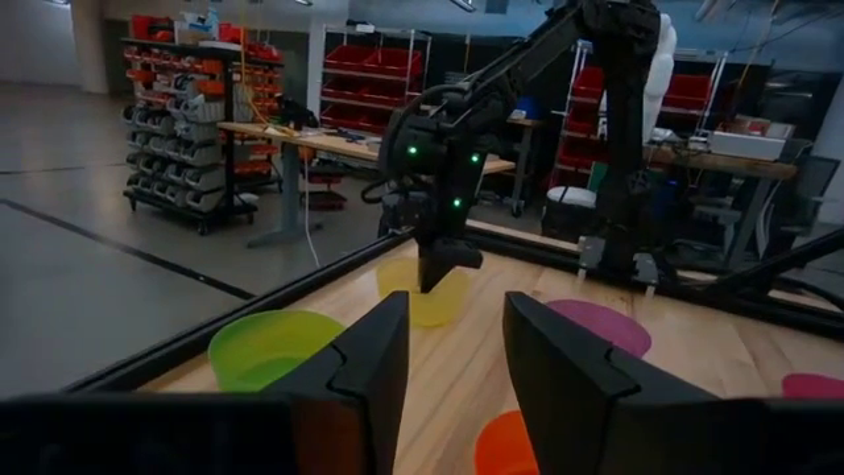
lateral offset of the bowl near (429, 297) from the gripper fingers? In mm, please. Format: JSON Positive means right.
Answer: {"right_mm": -6}
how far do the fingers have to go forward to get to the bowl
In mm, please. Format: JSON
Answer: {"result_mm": 369}
